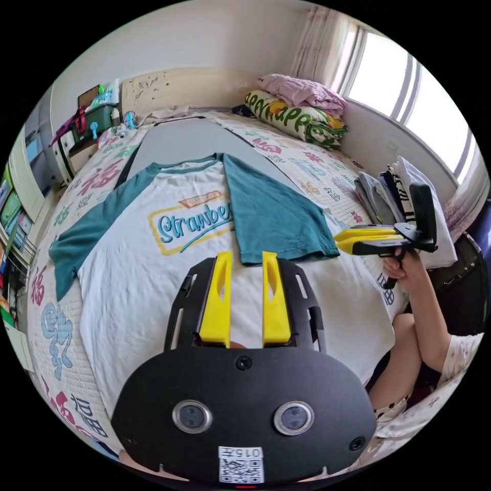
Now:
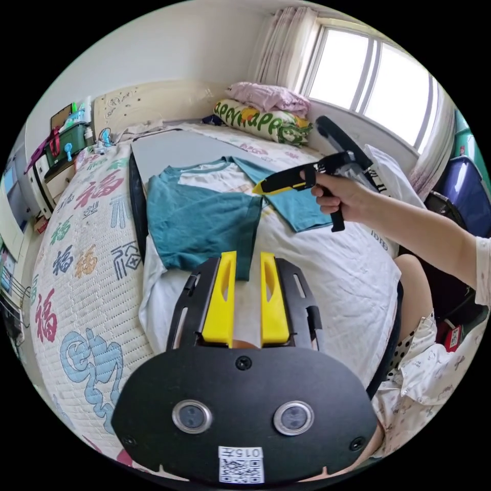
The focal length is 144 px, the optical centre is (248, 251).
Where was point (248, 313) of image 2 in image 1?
[142, 343]
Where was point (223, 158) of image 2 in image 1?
[215, 155]
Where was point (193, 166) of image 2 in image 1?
[176, 164]
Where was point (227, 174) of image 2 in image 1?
[203, 176]
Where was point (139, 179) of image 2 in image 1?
[126, 175]
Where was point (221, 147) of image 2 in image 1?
[225, 141]
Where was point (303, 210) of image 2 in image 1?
[273, 235]
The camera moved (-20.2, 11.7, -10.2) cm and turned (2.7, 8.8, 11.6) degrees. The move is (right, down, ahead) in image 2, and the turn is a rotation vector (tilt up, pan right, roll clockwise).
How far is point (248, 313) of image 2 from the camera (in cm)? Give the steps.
In image 1: (142, 343)
Lens distortion: too large to triangulate
Estimated depth ≈ 27.2 cm
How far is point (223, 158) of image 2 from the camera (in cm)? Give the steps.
In image 1: (215, 155)
Lens distortion: too large to triangulate
Estimated depth ≈ 67.8 cm
